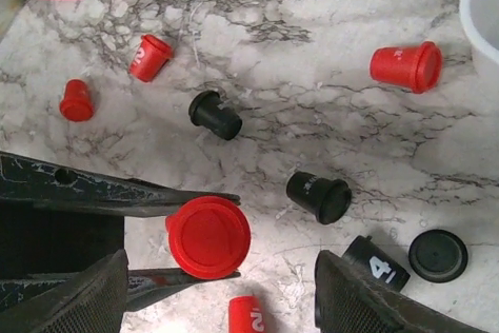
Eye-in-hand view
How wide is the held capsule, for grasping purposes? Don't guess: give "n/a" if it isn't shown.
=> Width-wise, the held capsule comes in at 3.6 centimetres.
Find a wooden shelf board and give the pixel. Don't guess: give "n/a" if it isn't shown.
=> n/a
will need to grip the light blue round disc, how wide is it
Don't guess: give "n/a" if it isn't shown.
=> n/a
